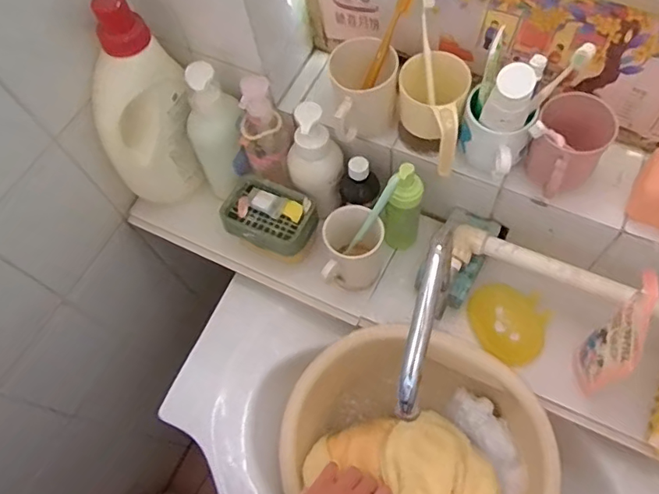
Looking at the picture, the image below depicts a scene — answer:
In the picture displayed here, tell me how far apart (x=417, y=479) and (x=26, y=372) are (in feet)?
1.89

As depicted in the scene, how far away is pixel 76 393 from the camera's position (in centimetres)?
89.5

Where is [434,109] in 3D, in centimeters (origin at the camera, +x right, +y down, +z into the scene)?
(12.1, -15.8, 59.1)

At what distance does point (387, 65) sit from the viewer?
64.3cm

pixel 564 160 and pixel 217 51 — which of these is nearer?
pixel 564 160

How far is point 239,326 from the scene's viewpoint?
0.76 m

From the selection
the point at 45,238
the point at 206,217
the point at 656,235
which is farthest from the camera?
the point at 206,217

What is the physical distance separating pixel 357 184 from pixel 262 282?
21.0 cm

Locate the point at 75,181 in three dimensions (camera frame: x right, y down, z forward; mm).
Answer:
(-341, -88, 716)

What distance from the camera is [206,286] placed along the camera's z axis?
1.07m

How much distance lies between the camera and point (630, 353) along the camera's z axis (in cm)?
52.5

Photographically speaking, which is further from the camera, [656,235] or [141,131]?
[141,131]

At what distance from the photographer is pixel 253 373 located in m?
0.74

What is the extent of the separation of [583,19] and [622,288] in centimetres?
31.0

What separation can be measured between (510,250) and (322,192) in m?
0.27

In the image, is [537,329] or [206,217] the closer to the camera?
[537,329]

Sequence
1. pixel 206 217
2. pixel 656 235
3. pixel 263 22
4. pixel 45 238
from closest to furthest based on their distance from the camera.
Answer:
pixel 656 235 → pixel 263 22 → pixel 45 238 → pixel 206 217

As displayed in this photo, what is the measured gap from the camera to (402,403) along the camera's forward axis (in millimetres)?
417

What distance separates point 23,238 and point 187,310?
0.41 metres

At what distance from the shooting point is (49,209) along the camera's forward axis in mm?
703

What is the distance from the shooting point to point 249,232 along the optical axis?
703 millimetres

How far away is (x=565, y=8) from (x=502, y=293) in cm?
34.9

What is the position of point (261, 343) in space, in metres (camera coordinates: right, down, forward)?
(-0.097, 0.138, 0.752)
